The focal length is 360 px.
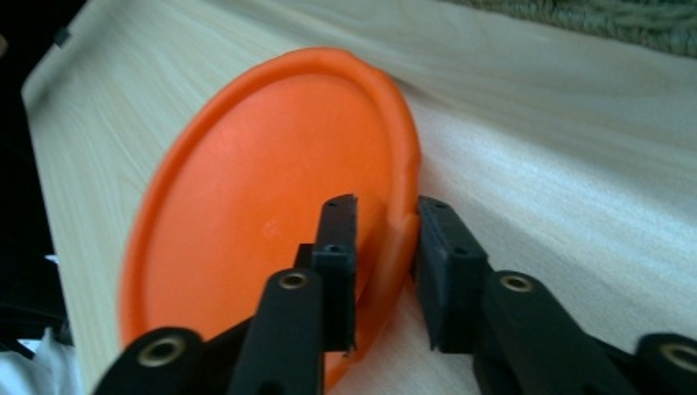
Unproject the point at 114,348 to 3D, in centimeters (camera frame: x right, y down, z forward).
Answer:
(-11.6, 7.5, 17.6)

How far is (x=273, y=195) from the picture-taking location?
0.490 feet

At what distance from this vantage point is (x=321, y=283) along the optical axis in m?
0.066

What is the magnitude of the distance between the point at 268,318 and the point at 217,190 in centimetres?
12.7

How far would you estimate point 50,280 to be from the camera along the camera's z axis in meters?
0.450

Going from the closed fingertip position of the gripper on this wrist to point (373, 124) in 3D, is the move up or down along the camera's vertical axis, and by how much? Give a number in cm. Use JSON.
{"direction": "up", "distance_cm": 3.1}

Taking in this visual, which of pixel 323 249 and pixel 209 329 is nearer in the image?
pixel 323 249

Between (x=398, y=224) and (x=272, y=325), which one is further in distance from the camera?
(x=398, y=224)

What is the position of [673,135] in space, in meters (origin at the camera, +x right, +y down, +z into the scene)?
(0.088, -0.017, 0.096)

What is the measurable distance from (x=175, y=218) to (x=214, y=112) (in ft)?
0.188

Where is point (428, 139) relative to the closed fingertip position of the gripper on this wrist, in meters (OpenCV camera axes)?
(0.021, -0.028, 0.021)

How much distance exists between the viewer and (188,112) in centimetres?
22.8

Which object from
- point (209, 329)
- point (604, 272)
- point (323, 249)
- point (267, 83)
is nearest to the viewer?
point (323, 249)

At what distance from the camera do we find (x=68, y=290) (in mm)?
218

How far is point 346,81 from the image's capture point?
0.455 feet

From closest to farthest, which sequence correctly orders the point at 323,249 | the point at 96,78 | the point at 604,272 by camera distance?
the point at 323,249 < the point at 604,272 < the point at 96,78

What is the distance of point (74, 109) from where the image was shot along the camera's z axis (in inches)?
13.22

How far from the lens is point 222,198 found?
16.8 cm

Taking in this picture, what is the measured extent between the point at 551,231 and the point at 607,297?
0.069 feet

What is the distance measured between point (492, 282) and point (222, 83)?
0.681 ft

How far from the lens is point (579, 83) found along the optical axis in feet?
0.374

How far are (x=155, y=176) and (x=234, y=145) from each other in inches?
2.00

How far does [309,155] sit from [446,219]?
76 millimetres

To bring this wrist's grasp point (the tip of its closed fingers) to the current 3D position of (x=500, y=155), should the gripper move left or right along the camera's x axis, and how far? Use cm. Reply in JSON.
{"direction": "right", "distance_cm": 4.2}

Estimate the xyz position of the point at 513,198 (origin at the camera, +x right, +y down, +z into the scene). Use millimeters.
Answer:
(52, 0, 111)

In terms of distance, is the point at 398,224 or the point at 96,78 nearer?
the point at 398,224

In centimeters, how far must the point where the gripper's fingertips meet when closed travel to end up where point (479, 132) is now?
4.9
